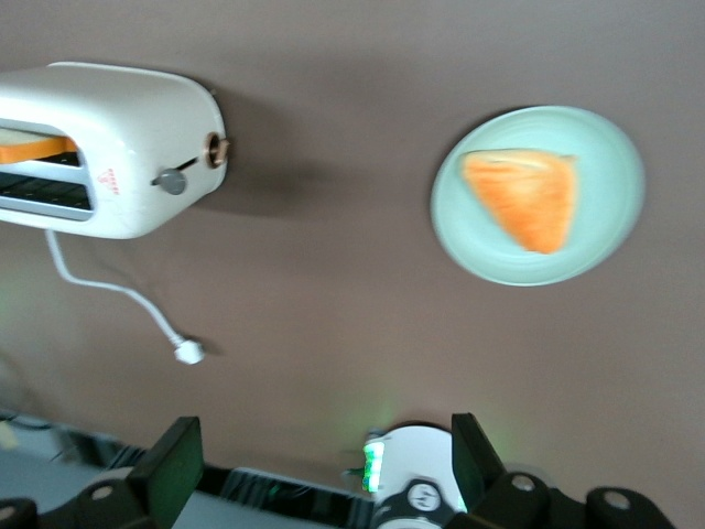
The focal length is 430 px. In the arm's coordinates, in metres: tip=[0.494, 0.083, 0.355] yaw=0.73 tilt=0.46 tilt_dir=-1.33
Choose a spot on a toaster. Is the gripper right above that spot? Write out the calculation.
Toaster: pixel (105, 148)
Where the gripper would land: (422, 147)
Error right in the image ≈ -0.247 m
Error up in the image ≈ 0.036 m
Image right, in the arm's axes = (cos(yaw), sin(yaw)) = (cos(0.73), sin(0.73)) = (0.745, 0.667)
Image up, in the arm's axes = (-sin(yaw), cos(yaw)) = (-0.667, 0.745)
Move = error right × image right + error up × image up = -0.247 × (0.745, 0.667) + 0.036 × (-0.667, 0.745) = (-0.208, -0.138) m
Target = tip + move = (0.494, 0.083) + (-0.208, -0.138) = (0.286, -0.055) m
Distance to move = √((-0.208)² + (-0.138)²) = 0.250 m
Lined up (within 0.02 m)? 0.250 ≥ 0.02, so no
